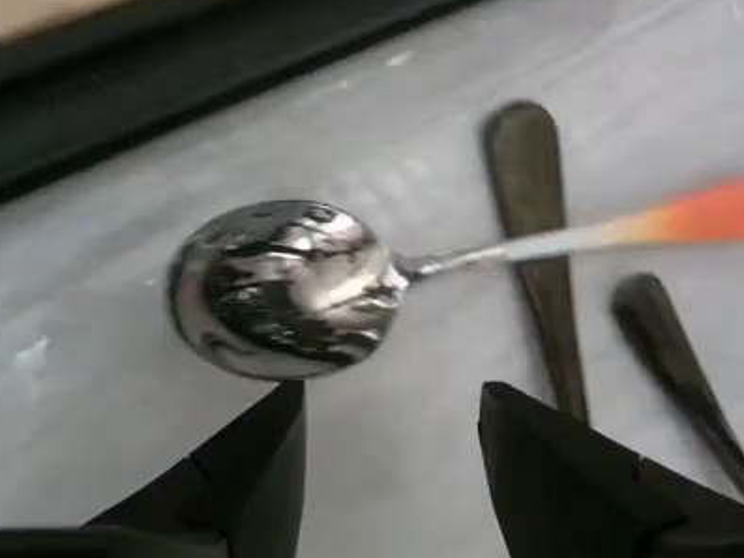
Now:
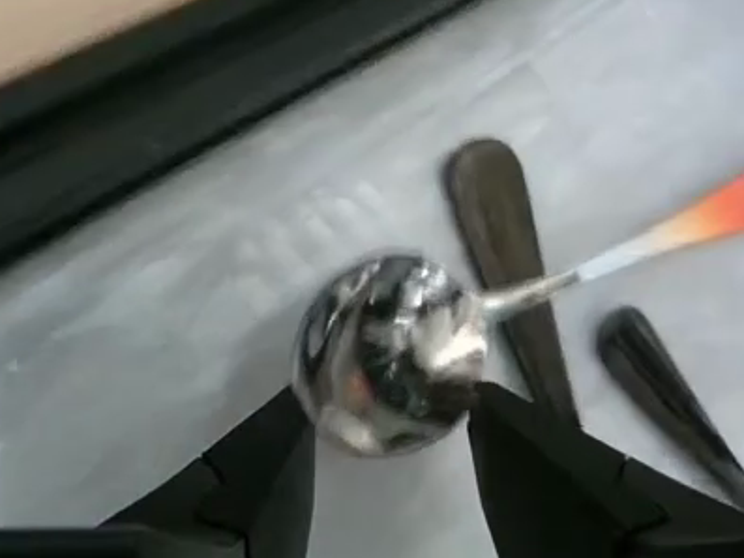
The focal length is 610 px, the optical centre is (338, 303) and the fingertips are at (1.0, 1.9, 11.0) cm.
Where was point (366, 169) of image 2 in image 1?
[411, 120]
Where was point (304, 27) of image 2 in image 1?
out of view
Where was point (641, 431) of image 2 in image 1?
[646, 390]
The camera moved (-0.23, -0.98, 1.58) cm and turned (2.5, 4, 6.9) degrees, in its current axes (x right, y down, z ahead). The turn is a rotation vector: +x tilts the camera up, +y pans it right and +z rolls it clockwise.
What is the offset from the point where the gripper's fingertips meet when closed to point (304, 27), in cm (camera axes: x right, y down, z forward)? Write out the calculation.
Match in image 1: out of view, so can't triangulate
Depth ≈ 11.4 cm
Right of the camera = (x − centre x) × depth / focal length = (304 − 338) × 11.4 / 610 = -0.6 cm
Down from the camera = (y − centre y) × depth / focal length = (27 − 303) × 11.4 / 610 = -5.2 cm
Offset = (right, down, depth) − fingertips = (-0.6, -5.2, 11.4) − (1.0, 1.9, 11.0) = (-1.6, -7.1, 0.4) cm
Between the fingers? no
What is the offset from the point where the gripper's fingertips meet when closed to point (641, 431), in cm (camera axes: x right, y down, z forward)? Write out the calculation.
Match in image 1: (646, 390)
Lens distortion: small
Corrected for the turn = (646, 390) rotated by (-2.5, -4, -6.9) degrees = (605, 380)
Shift in y = 380 − 431 = -51 px
Pixels from centre = 380 − 303 = 77 px
Depth = (focal length × move down − pixels from centre × move ahead) / shift = (610 × (-0.98) − 77 × 1.58) / (-51) = (-597.8 − 121.66) / (-51) = -719.46 / (-51) = 14.1 cm
Right of the camera = (x − centre x) × depth / focal length = (641 − 338) × 14.1 / 610 = 7.0 cm
Down from the camera = (y − centre y) × depth / focal length = (431 − 303) × 14.1 / 610 = 3.0 cm
Offset = (right, down, depth) − fingertips = (7.0, 3.0, 14.1) − (1.0, 1.9, 11.0) = (6.0, 1.1, 3.1) cm
Between the fingers? no
